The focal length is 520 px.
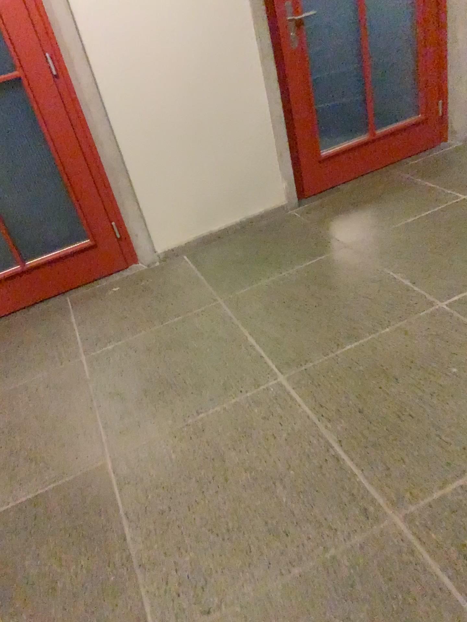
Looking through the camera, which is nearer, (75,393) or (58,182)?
(75,393)

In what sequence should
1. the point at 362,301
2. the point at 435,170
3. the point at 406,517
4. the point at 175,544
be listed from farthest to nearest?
the point at 435,170 > the point at 362,301 > the point at 175,544 > the point at 406,517

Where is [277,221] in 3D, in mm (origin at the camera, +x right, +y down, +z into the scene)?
(267, -494, 3064)

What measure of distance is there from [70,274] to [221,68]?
138cm

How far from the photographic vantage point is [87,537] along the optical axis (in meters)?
1.56

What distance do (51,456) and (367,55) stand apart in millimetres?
2721

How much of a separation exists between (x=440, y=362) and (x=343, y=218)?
4.24ft

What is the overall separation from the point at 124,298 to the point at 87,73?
111cm

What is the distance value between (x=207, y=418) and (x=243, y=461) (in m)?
0.26

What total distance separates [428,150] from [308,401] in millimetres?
2370

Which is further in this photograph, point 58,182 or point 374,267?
point 58,182

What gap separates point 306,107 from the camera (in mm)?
3008

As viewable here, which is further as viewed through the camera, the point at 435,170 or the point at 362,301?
the point at 435,170

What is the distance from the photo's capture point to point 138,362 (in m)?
2.25

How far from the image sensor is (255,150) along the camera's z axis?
2967 mm

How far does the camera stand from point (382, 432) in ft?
5.37

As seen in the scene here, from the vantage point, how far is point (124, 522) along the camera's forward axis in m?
1.58

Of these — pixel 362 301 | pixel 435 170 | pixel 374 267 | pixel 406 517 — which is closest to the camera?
pixel 406 517

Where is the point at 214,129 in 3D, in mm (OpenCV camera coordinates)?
(-99, -956, 2814)

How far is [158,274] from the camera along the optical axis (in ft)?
9.46

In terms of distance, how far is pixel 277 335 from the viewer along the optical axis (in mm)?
2182

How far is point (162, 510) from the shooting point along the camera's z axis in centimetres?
158

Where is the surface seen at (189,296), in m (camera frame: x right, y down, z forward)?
(-0.22, -0.04, 2.61)
